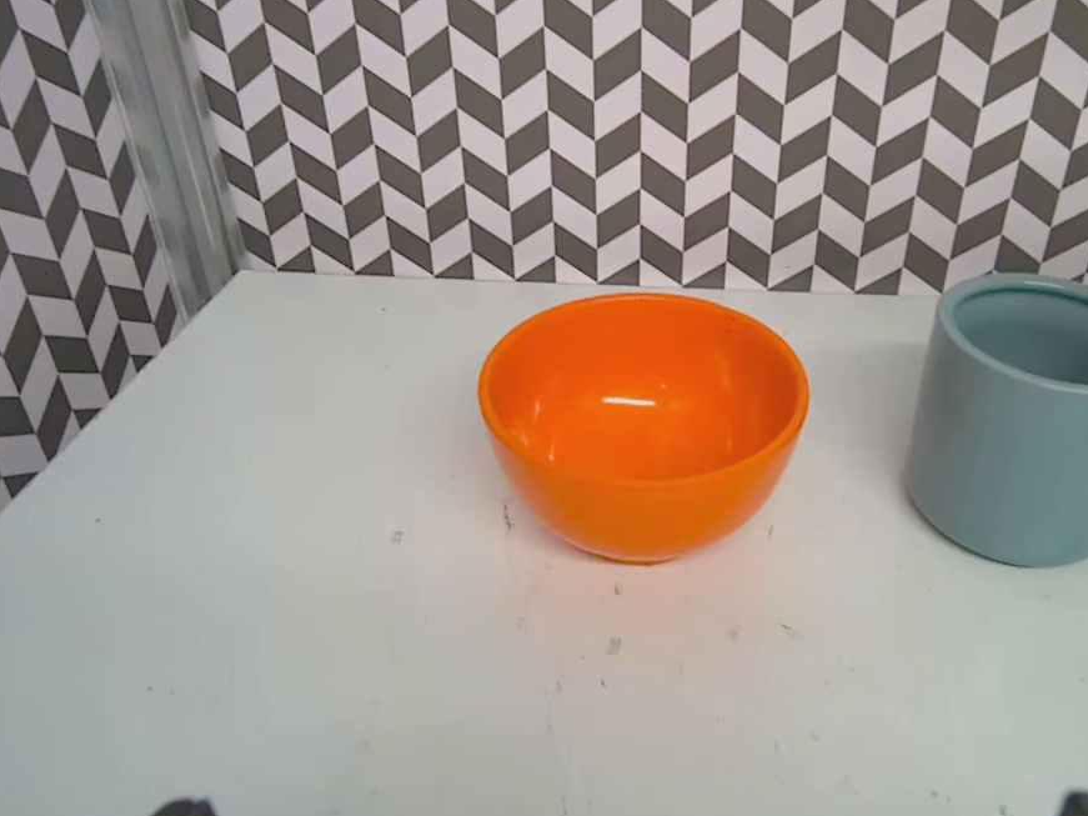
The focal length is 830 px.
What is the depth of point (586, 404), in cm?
38.1
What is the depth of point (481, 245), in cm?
51.5
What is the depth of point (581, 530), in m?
0.296
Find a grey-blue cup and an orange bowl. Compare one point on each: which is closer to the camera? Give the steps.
Grey-blue cup: at (1052, 412), depth ≈ 27.5 cm
Orange bowl: at (643, 396), depth ≈ 38.2 cm
Depths: 27.5 < 38.2
Answer: grey-blue cup
